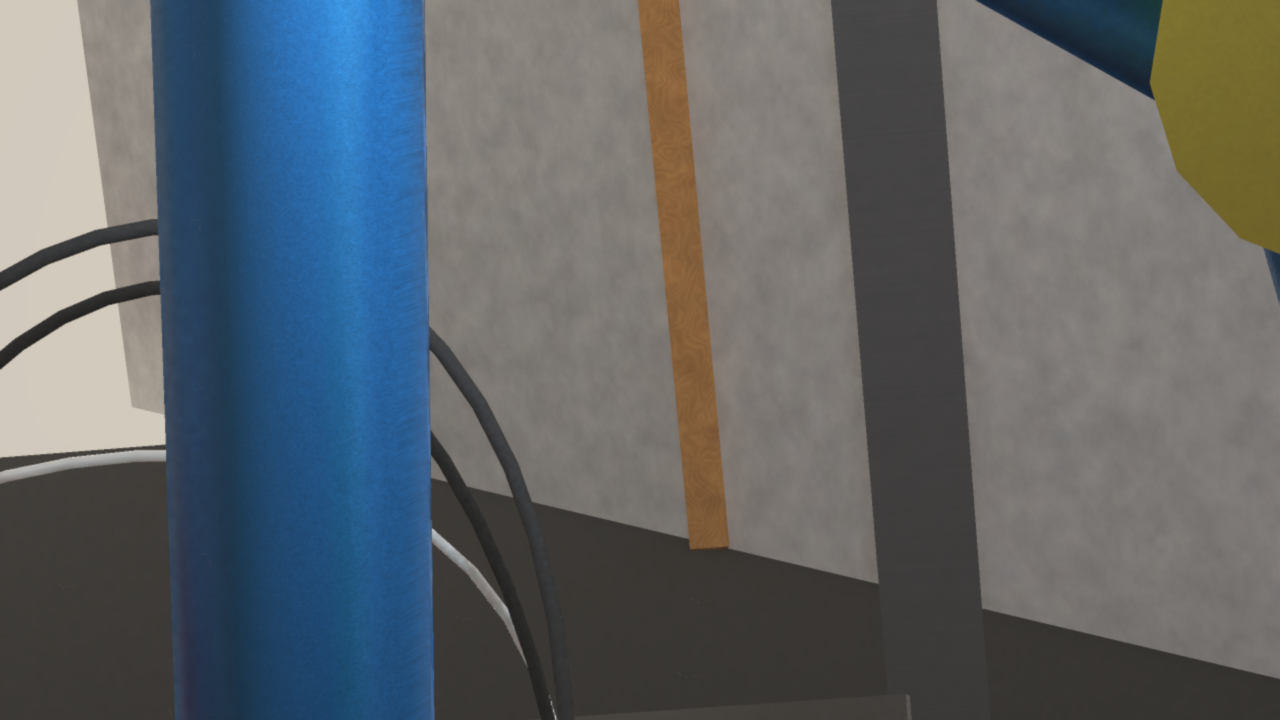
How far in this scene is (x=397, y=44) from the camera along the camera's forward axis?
2.691 feet

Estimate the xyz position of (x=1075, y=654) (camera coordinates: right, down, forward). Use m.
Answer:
(0.584, 0.395, 3.740)

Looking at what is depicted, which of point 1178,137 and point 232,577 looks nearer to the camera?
point 1178,137

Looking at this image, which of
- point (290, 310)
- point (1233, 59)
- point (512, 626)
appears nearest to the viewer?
point (1233, 59)

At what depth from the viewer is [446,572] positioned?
4456mm

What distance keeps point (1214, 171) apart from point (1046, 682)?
298.0cm

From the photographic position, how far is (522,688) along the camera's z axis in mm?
3826

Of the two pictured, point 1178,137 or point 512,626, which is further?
point 512,626

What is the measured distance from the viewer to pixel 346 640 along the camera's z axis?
0.84 meters

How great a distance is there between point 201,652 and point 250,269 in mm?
123

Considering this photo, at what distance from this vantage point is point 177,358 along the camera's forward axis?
2.754 feet

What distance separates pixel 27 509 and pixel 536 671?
4.13 metres

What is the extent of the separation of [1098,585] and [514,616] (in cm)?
270.4

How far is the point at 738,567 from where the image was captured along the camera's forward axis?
14.173 ft

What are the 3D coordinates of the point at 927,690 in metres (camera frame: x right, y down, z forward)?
(0.315, 0.362, 3.053)

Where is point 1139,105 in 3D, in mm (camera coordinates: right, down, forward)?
(638, -325, 3562)

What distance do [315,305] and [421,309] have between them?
0.04 m

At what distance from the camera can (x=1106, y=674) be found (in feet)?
11.96

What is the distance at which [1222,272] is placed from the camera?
3.51 m

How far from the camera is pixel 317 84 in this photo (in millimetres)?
806

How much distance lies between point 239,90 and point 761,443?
138.93 inches

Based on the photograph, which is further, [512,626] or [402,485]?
[512,626]

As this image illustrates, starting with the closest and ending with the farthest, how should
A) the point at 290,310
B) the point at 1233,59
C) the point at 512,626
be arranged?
the point at 1233,59, the point at 290,310, the point at 512,626
